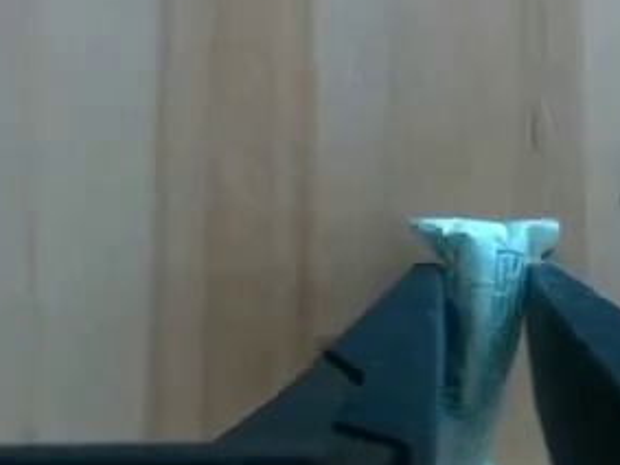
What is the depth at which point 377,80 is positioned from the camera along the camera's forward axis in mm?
114

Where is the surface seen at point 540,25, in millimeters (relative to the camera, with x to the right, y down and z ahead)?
(37, -34, 110)

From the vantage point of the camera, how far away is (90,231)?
0.121 m

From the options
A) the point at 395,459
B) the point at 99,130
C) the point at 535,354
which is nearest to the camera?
the point at 395,459

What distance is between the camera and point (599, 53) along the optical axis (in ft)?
0.356

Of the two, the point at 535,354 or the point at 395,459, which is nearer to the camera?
the point at 395,459

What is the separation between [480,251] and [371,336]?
0.090 feet

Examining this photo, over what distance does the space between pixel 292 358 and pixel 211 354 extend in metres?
0.013

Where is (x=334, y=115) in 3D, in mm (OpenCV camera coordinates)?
(4, -19, 115)

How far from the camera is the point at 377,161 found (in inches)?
4.49

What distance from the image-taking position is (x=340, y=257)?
0.378 feet

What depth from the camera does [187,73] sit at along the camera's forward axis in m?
0.118

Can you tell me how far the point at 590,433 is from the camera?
0.078 metres

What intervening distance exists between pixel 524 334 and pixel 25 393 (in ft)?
0.259

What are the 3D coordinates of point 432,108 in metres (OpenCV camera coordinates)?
(0.020, -0.020, 0.113)

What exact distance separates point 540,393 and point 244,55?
6.9 centimetres

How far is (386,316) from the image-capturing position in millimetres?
85

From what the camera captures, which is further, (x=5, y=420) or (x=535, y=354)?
(x=5, y=420)

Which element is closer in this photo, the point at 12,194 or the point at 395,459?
the point at 395,459

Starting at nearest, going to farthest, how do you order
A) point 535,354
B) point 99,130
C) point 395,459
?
1. point 395,459
2. point 535,354
3. point 99,130

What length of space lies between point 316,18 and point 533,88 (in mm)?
37

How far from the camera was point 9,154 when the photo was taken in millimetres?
123
